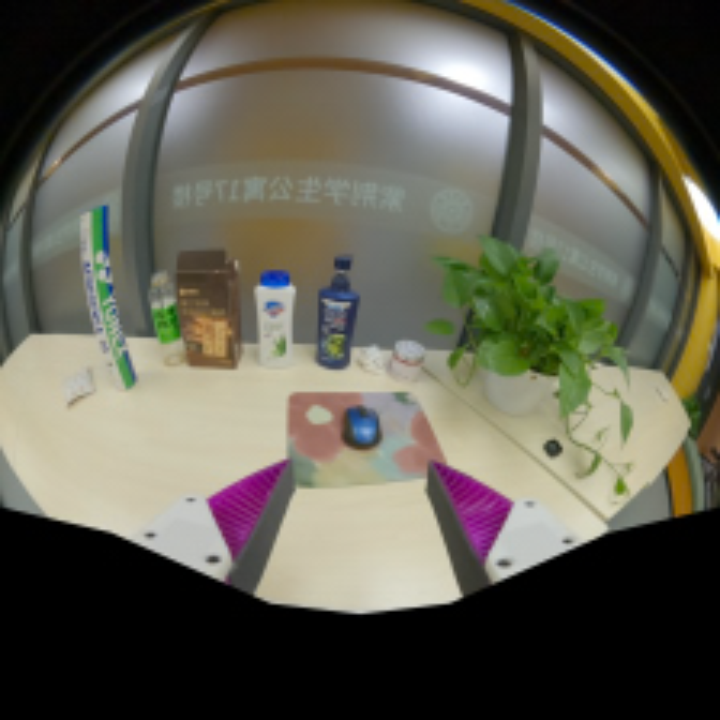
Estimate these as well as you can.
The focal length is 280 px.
farther from lens, point [313, 464] or point [445, 329]: Point [445, 329]
depth at point [213, 448]: 0.39 metres
nearest pick (point [470, 316], point [306, 493]): Point [306, 493]
straight-line distance point [306, 493] to point [136, 274]: 0.68 metres
camera-to-point [515, 249] distance: 0.60 metres
line length point [515, 249] to point [313, 464]: 0.68 metres
measured depth of point [136, 274]: 0.54 metres
